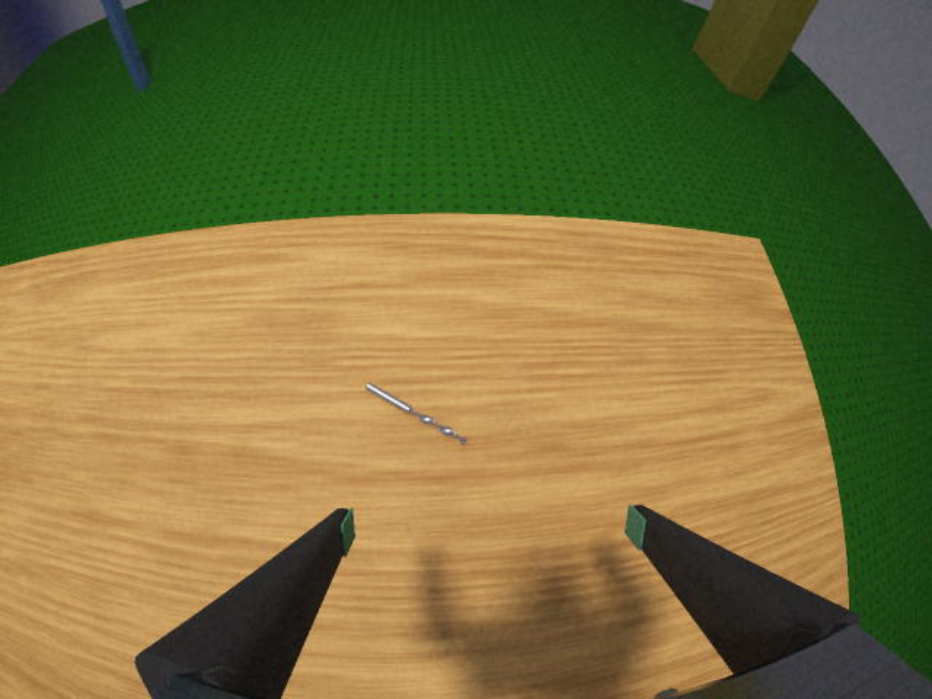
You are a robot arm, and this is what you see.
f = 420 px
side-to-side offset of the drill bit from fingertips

Best guess: 44 mm to the left.

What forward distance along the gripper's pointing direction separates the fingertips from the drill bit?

140 mm along the approach axis.

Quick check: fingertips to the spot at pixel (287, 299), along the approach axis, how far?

Around 178 mm to go.

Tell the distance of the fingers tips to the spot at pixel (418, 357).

roughly 176 mm

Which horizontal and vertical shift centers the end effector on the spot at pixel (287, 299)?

147 mm to the left and 94 mm up should do it.

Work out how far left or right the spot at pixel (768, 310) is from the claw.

It's 307 mm to the right.

